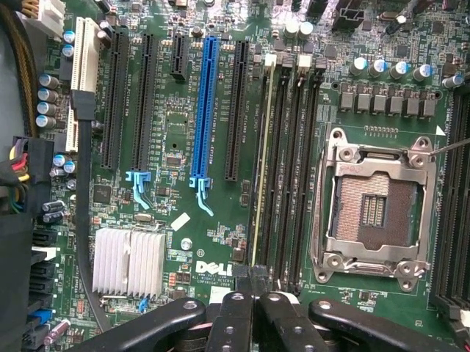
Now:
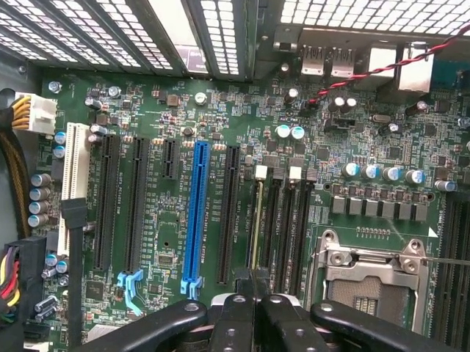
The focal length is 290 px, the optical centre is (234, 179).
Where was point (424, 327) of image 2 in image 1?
[432, 225]
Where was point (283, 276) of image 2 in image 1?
[292, 176]
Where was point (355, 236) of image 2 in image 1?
[363, 135]
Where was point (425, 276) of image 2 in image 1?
[433, 173]
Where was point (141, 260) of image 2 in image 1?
[149, 163]
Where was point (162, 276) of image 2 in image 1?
[170, 178]
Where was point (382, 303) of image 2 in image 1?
[390, 202]
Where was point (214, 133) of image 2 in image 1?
[223, 34]
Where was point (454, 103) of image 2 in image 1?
[462, 1]
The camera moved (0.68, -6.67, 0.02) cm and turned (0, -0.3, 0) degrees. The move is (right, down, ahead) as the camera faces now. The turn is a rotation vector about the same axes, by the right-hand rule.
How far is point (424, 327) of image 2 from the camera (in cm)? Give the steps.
Match in image 1: (432, 225)
Lens distortion: small
Without the rotation = (432, 225) rotated by (0, 0.3, 0) degrees = (434, 225)
Shift in y = 225 - 327 = -102 px
Pixels from centre = 225 - 179 = 46 px
Depth = (focal length × move down - pixels from centre × move ahead) / shift = (290 × (-6.67) - 46 × 0.02) / (-102) = (-1934.3 - 0.92) / (-102) = -1935.22 / (-102) = 19.0 cm
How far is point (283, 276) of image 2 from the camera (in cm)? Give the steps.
Match in image 1: (292, 176)
Lens distortion: small
Without the rotation = (292, 176) rotated by (0, 0.3, 0) degrees = (294, 176)
Shift in y = 176 - 276 = -100 px
Pixels from centre = 176 - 179 = -3 px
Depth = (focal length × move down - pixels from centre × move ahead) / shift = (290 × (-6.67) - (-3) × 0.02) / (-100) = (-1934.3 - (-0.06)) / (-100) = -1934.24 / (-100) = 19.3 cm
